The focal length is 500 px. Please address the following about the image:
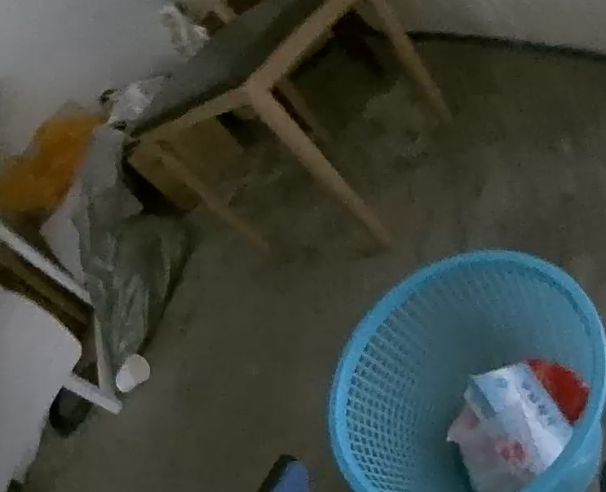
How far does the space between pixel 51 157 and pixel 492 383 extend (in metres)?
1.751

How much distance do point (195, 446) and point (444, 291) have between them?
632 mm

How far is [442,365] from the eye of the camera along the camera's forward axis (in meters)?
0.519

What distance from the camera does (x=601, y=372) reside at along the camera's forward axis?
299 millimetres

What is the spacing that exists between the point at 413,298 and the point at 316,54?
1364 millimetres

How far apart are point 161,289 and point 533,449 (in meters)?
1.079

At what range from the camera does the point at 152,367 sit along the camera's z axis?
1158 millimetres

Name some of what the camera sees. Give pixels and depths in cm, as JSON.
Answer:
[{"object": "trash", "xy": [518, 424], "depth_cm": 39.8}, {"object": "basket", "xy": [393, 372], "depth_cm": 48.7}]

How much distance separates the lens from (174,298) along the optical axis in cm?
127.6

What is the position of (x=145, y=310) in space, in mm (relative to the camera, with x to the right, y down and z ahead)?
(-412, 147, 1246)

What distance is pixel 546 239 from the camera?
0.661 metres

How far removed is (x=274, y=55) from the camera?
651 mm

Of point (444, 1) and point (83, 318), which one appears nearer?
point (444, 1)

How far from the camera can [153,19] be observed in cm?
196.9

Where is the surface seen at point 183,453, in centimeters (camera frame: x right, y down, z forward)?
(-25.3, 38.2, 90.2)

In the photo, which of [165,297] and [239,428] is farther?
[165,297]

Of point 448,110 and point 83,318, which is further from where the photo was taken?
point 83,318

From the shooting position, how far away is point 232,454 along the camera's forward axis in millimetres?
811
